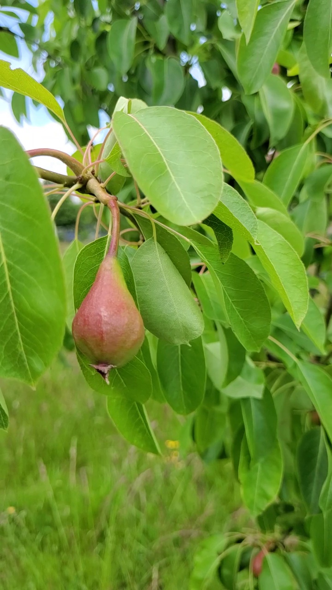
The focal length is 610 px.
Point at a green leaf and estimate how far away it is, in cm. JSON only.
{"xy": [172, 162], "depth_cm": 24.2}
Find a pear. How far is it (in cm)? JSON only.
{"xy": [109, 321], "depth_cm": 25.4}
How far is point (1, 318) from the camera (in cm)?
24.4
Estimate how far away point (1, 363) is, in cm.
24.9
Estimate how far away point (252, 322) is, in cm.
34.6
